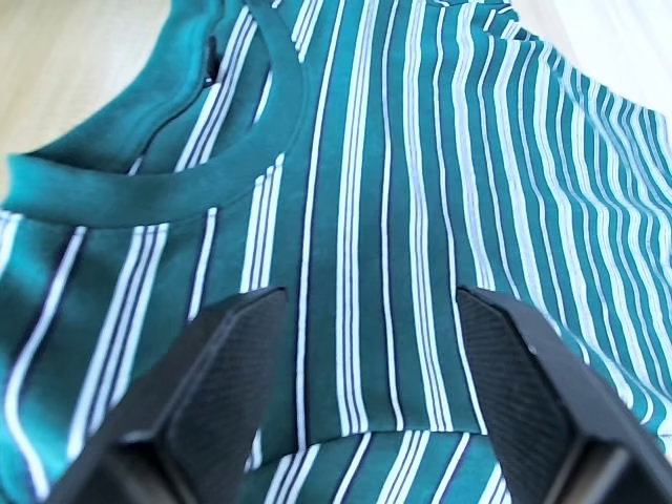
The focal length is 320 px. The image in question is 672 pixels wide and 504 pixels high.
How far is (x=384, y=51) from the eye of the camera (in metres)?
0.211

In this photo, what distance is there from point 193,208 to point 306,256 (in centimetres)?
5.1

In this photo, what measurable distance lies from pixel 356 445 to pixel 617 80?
437mm

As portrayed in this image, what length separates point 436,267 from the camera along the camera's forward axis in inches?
6.71

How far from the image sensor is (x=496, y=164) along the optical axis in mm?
221

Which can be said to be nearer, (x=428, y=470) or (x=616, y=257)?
(x=428, y=470)

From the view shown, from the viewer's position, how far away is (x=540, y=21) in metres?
0.307

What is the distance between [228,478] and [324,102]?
17.8 centimetres

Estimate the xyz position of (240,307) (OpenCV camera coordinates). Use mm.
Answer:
(-23, 9, 73)

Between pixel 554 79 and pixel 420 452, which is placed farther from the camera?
pixel 554 79

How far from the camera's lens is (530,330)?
66 mm

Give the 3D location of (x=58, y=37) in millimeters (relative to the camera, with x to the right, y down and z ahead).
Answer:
(-124, -102, 136)

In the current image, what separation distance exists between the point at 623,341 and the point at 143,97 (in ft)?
0.987

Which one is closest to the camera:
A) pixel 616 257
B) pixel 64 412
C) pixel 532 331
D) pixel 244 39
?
pixel 532 331

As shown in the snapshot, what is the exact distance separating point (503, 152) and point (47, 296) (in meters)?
0.262

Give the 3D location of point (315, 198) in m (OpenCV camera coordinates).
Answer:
(-0.012, -0.034, 0.157)

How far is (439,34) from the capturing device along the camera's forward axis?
0.776 ft

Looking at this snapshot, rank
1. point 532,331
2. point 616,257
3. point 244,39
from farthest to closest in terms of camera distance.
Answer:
point 616,257
point 244,39
point 532,331

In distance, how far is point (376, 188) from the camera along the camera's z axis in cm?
17.3

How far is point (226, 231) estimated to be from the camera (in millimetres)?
134

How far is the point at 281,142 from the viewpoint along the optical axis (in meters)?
0.160

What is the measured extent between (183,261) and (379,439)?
10.5 cm
